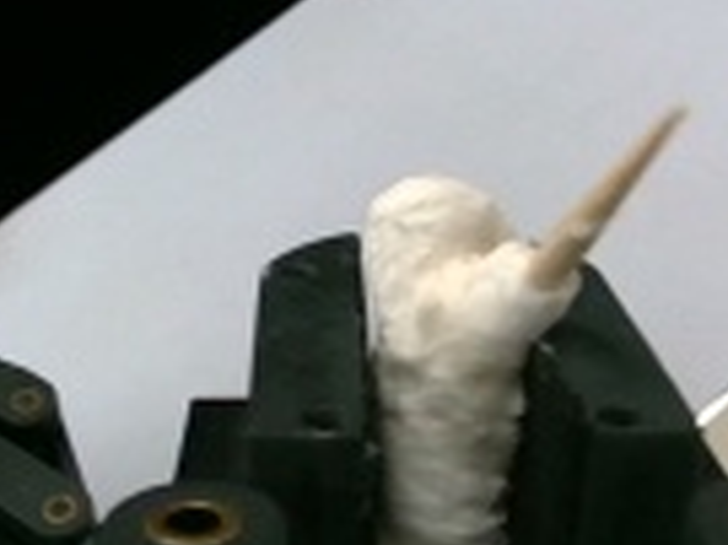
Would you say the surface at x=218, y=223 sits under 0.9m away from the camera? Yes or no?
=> Yes
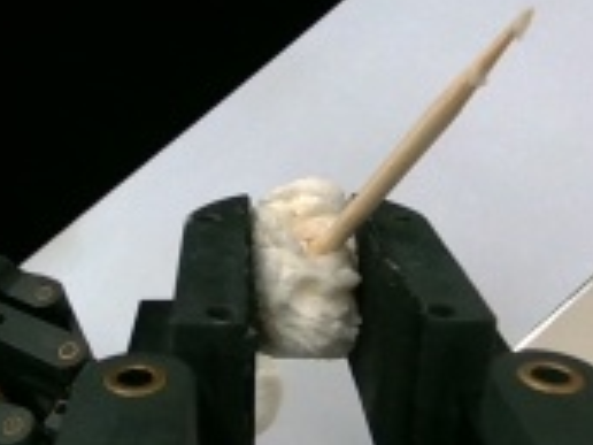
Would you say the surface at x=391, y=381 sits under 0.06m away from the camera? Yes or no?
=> No
